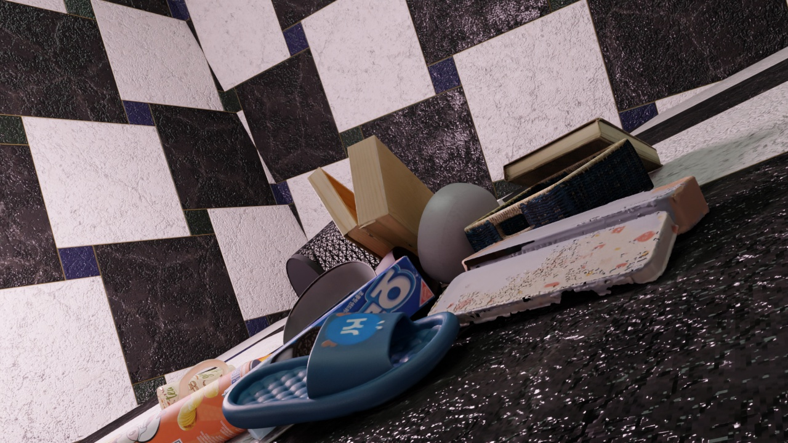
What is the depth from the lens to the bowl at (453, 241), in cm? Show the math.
Edges: (477, 185), (429, 275)
True span across the view ≈ 13.1 cm
Span in pixels = √((477 − 429)² + (275 − 185)²) = 102 px
Focal length ≈ 560 px
Depth = focal length × true span / span in pixels = 560 × 13.1 / 102 = 71.9 cm
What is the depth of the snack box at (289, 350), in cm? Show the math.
Edges: (248, 434), (427, 284)
True span across the view ≈ 23.8 cm
Span in pixels = √((427 − 248)² + (434 − 284)²) = 234 px
Depth = focal length × true span / span in pixels = 560 × 23.8 / 234 = 57.0 cm
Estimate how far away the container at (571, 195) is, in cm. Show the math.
Edges: (472, 246), (642, 161)
True span across the view ≈ 22.2 cm
Span in pixels = √((642 − 472)² + (246 − 161)²) = 190 px
Depth = focal length × true span / span in pixels = 560 × 22.2 / 190 = 65.4 cm
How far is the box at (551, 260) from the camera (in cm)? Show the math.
Edges: (430, 310), (701, 217)
True span across the view ≈ 24.1 cm
Span in pixels = √((701 − 430)² + (310 − 217)²) = 287 px
Depth = focal length × true span / span in pixels = 560 × 24.1 / 287 = 47.0 cm
